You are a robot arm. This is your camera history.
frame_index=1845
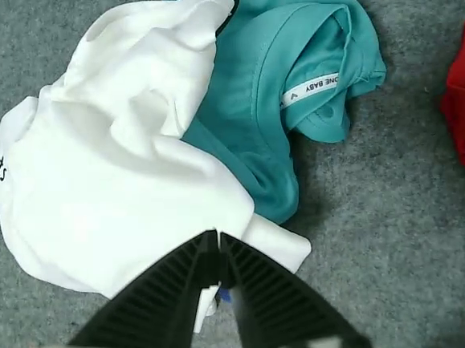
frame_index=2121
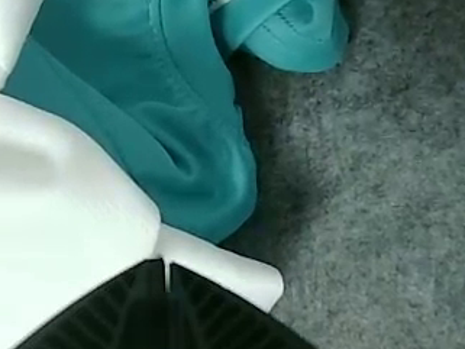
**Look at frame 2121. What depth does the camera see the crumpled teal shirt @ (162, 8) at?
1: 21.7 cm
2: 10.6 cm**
1

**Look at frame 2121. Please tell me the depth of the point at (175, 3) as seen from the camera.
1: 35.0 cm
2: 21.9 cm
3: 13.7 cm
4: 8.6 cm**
2

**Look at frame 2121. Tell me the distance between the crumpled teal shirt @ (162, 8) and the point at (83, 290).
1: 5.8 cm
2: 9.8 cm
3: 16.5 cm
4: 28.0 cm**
2

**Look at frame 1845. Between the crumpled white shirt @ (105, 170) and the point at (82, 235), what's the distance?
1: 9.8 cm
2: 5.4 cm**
2

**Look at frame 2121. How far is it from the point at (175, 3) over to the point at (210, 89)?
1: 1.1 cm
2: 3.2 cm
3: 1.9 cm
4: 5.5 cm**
2

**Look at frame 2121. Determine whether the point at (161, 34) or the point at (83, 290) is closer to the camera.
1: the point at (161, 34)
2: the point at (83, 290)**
2

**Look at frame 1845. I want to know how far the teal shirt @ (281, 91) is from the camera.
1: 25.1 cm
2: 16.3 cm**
1

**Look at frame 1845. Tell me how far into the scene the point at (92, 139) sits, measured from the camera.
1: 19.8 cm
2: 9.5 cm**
1

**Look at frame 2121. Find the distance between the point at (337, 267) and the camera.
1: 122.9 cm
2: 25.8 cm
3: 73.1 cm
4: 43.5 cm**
2

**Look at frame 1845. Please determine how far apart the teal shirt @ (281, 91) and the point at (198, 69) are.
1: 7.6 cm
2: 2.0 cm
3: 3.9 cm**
1

